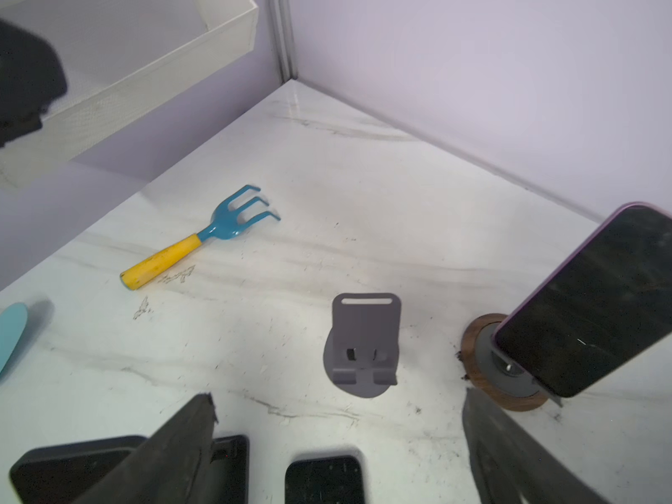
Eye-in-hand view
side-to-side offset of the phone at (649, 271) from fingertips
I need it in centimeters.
right 20.6 centimeters

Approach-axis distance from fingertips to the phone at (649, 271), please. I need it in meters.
0.099 meters

